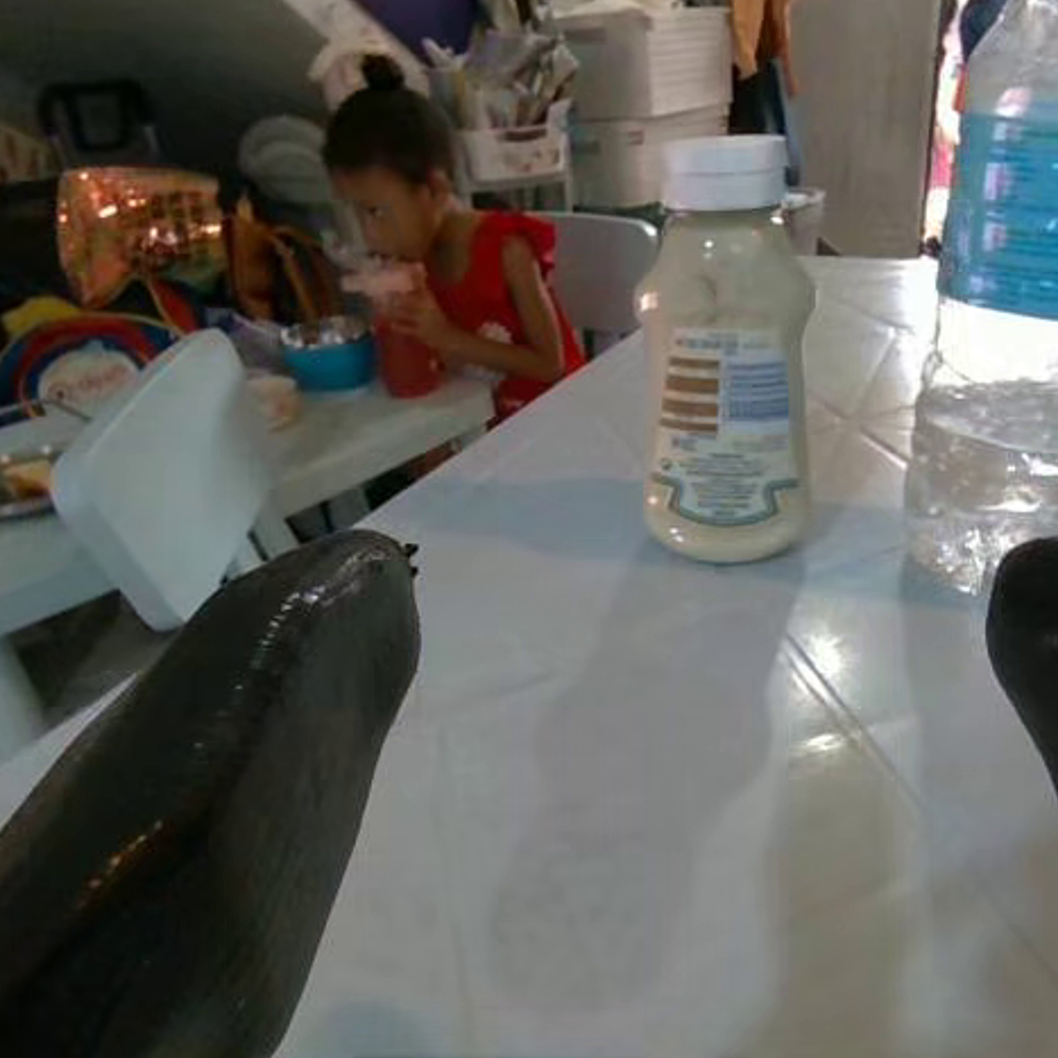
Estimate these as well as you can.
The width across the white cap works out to 2 cm.
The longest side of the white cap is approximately 4 cm.
